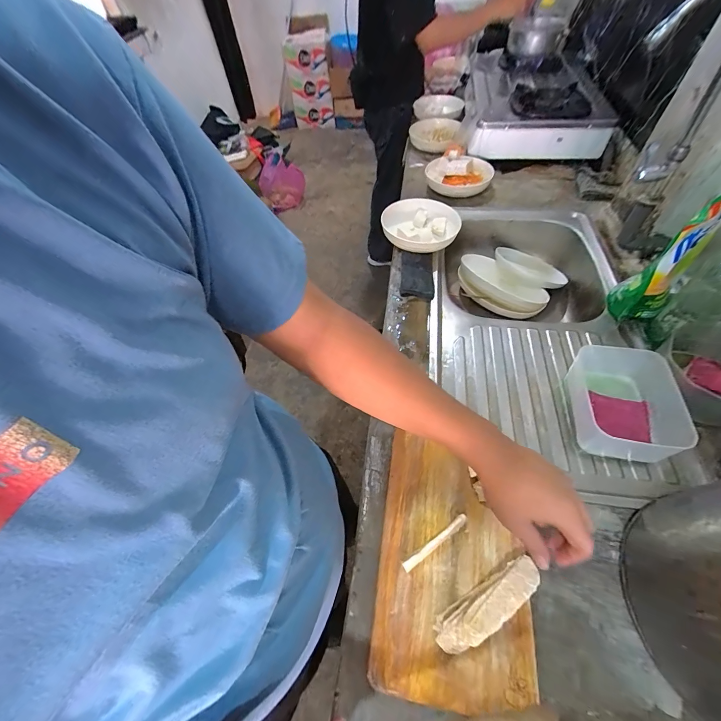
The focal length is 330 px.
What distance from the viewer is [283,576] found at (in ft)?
0.830

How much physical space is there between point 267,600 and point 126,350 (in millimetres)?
206

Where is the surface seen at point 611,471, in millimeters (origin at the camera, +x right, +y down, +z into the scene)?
(378, 168, 492)

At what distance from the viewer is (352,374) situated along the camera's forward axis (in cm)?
34.2

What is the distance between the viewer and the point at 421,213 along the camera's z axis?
836 mm

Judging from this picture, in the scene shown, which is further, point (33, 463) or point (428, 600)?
point (428, 600)

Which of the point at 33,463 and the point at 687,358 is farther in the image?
the point at 687,358

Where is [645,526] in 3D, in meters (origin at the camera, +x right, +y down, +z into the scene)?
(0.370, 0.215, 0.423)

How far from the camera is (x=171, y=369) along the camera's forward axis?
17.9 centimetres

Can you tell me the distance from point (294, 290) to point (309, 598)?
10.90 inches

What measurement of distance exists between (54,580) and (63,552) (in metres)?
0.013

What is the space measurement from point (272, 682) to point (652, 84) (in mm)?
1329

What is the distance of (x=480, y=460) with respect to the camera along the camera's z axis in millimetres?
306

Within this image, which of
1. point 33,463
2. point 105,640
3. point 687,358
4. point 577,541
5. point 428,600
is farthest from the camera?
point 687,358

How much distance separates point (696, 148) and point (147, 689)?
3.256ft

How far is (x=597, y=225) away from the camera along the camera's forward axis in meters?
0.871

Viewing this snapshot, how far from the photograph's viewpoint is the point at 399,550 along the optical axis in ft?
1.396

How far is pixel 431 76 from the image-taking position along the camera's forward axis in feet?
4.440

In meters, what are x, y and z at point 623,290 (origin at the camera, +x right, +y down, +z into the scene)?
(0.498, -0.133, 0.616)

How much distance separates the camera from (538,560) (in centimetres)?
32.6

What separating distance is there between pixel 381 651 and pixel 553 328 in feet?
1.964

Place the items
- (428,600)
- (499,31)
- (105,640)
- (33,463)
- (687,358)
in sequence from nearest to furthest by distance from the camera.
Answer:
1. (33,463)
2. (105,640)
3. (428,600)
4. (687,358)
5. (499,31)
